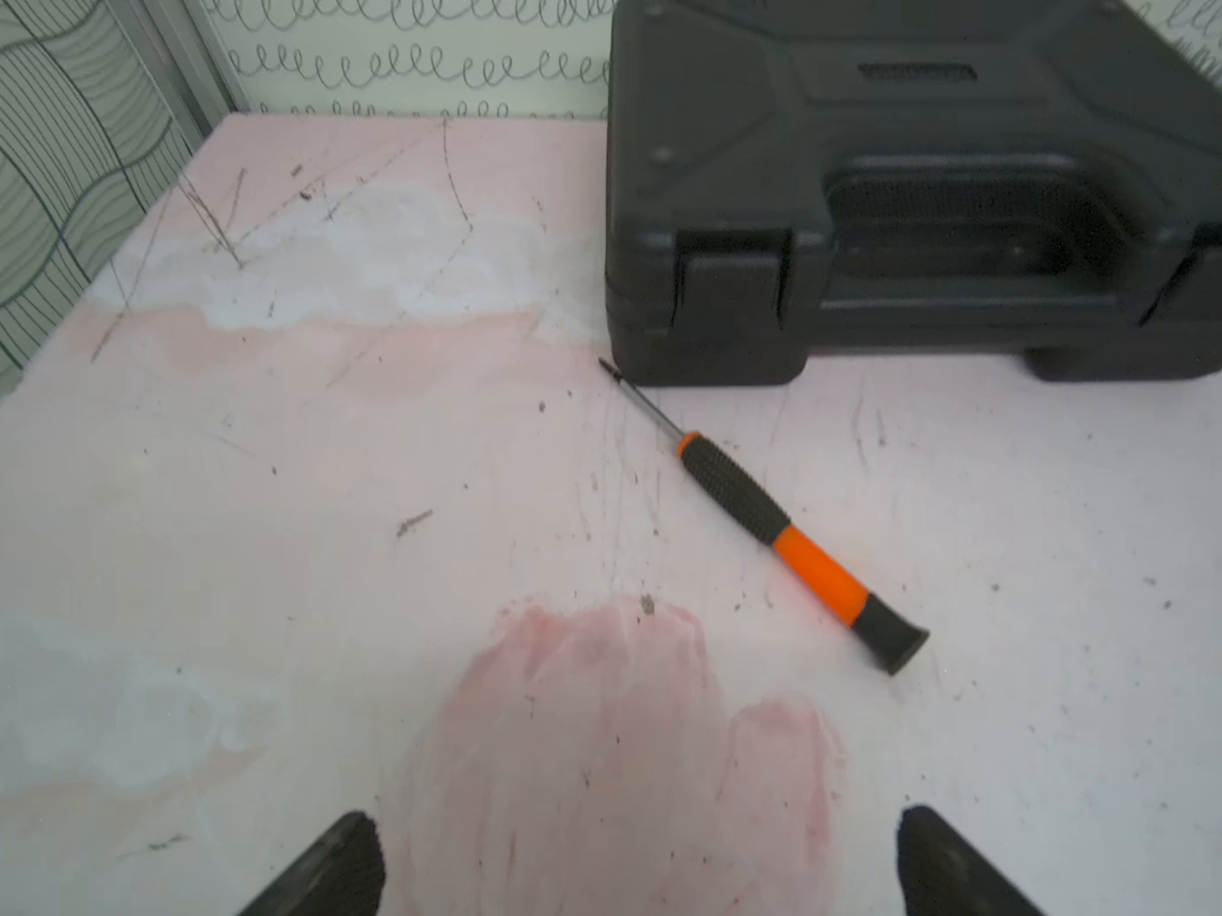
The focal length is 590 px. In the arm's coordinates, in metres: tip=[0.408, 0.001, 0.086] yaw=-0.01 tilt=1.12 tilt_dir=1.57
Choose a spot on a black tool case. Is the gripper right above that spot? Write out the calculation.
Black tool case: pixel (891, 173)
Spot straight below the gripper: (641, 895)
Offset right in the image ≈ 0.084 m
Offset up in the image ≈ 0.183 m
Image right, in the arm's axes = (cos(yaw), sin(yaw)) = (cos(-0.01), sin(-0.01)) = (1.000, -0.010)
Image up, in the arm's axes = (-sin(yaw), cos(yaw)) = (0.010, 1.000)
Move = offset right · image right + offset up · image up = 0.084 · (1.000, -0.010) + 0.183 · (0.010, 1.000) = (0.086, 0.182) m
Target = tip + move = (0.408, 0.001) + (0.086, 0.182) = (0.494, 0.183) m
Length of the move = √(0.086² + 0.182²) = 0.201 m
Lined up (within 0.02 m)? 0.201 ≥ 0.02, so no
